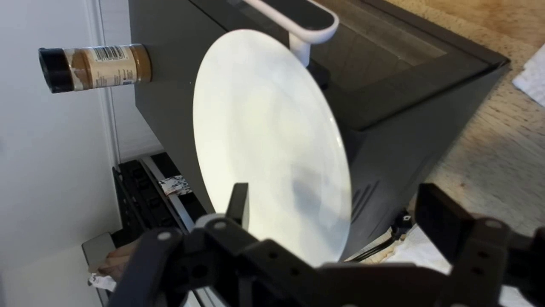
Q: Farther one, the plate at (268, 119) or the spice jar at (107, 65)? Use a full sentence.
A: In terms of distance to the camera, between the plate at (268, 119) and the spice jar at (107, 65) the larger belongs to the spice jar.
Q: Do you know how wide the spice jar at (107, 65) is? Tell me briefly.
A: For the spice jar at (107, 65), the width is 4.3 centimetres.
